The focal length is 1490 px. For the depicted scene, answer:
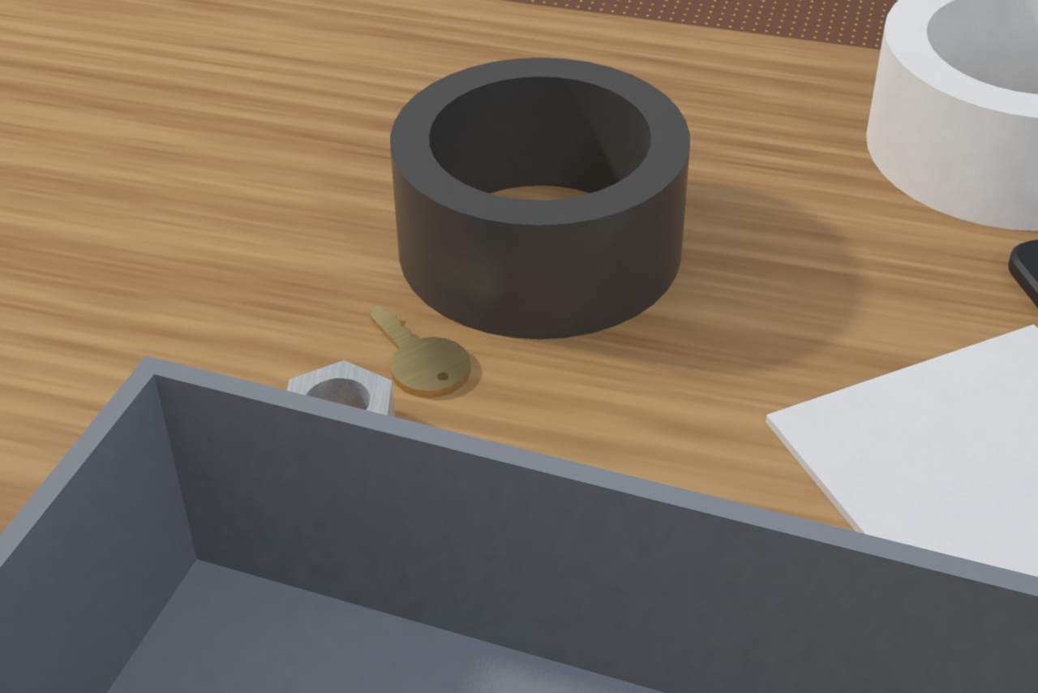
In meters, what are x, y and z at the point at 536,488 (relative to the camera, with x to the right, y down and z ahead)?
(0.004, 0.034, 0.359)

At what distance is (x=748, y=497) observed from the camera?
1.473 feet

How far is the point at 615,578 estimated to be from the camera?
0.370 m

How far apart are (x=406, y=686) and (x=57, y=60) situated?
369 millimetres

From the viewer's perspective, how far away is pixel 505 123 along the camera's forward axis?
55.0cm

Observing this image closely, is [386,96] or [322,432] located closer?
[322,432]

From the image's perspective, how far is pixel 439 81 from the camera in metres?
0.537

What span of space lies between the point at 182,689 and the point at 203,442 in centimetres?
6.6

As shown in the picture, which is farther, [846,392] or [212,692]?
[846,392]

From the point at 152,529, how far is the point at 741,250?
0.794 ft

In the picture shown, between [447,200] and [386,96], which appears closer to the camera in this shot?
[447,200]

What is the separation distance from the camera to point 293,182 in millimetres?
574

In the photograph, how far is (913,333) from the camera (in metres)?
0.505

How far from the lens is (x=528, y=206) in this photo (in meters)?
0.480

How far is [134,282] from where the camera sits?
0.529 m

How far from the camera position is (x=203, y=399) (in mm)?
381

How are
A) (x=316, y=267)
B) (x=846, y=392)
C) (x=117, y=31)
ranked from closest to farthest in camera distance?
(x=846, y=392)
(x=316, y=267)
(x=117, y=31)

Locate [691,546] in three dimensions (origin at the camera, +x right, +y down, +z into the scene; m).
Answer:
(0.041, 0.047, 0.353)

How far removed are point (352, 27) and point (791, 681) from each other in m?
0.394

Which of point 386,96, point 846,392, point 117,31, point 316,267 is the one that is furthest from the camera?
point 117,31

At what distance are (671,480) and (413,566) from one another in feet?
0.316

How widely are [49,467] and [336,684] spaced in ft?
0.418

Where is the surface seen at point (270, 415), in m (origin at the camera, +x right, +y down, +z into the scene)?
(-0.063, 0.017, 0.376)
